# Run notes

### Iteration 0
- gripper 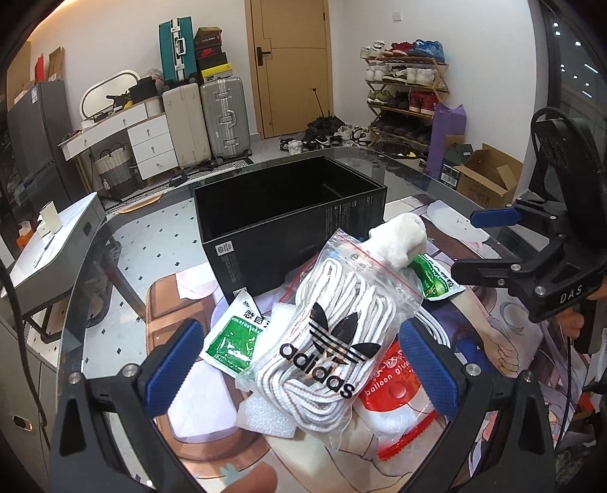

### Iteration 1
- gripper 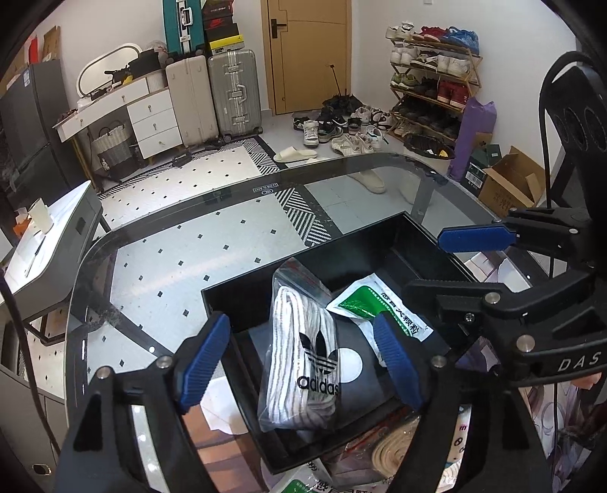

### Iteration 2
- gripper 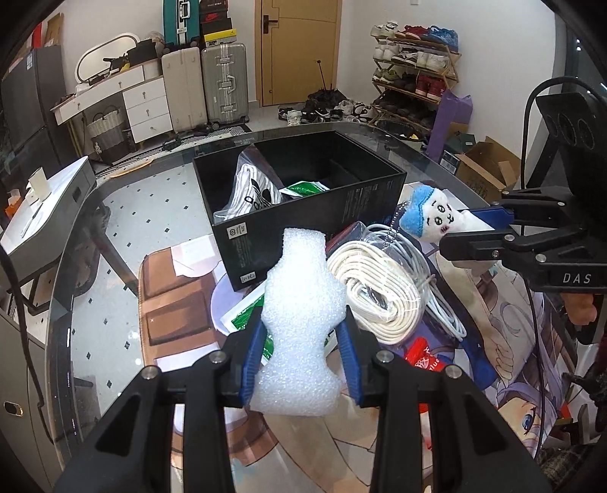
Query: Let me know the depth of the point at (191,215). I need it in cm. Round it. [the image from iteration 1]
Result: 34
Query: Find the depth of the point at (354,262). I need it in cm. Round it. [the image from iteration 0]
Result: 15

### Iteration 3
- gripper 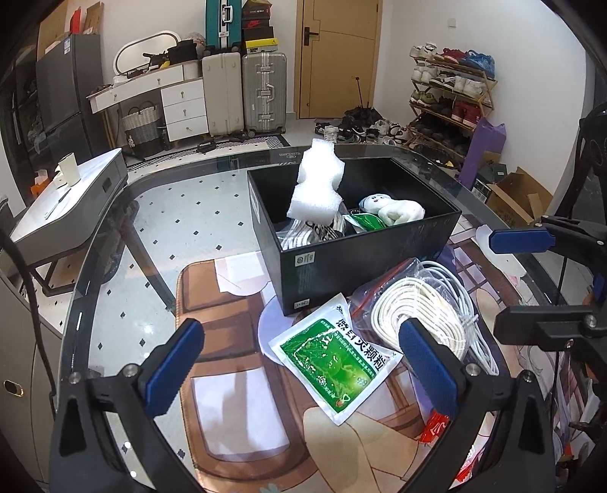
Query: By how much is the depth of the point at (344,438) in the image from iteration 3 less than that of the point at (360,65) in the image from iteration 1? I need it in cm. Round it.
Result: 162

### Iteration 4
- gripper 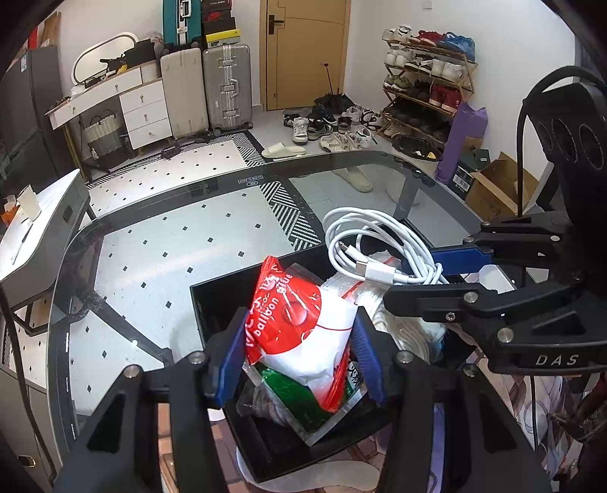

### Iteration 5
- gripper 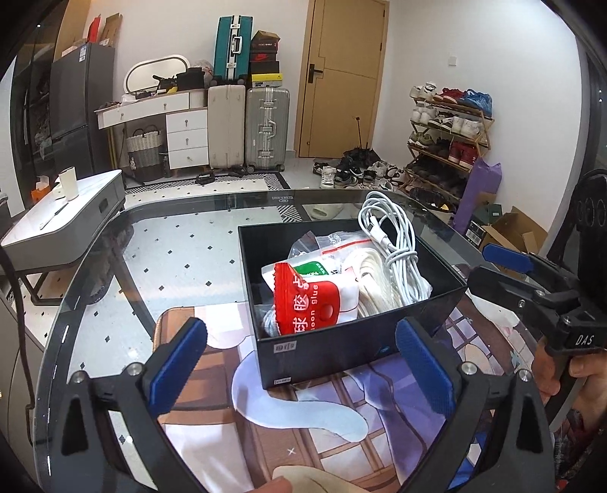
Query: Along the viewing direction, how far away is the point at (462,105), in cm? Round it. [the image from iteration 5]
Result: 102
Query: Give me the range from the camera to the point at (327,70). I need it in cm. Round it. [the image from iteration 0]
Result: 198
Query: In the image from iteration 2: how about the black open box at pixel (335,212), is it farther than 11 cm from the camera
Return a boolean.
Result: true
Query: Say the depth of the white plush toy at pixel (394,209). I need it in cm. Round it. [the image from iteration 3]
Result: 22
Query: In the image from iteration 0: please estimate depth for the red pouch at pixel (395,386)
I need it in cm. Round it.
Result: 12
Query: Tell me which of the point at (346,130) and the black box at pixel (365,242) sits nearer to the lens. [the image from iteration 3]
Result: black box at pixel (365,242)
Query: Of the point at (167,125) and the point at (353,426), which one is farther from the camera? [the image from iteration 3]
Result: point at (167,125)
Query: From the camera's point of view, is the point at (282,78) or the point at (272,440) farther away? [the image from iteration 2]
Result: point at (282,78)
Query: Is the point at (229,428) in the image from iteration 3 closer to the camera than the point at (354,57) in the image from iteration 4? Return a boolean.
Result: true
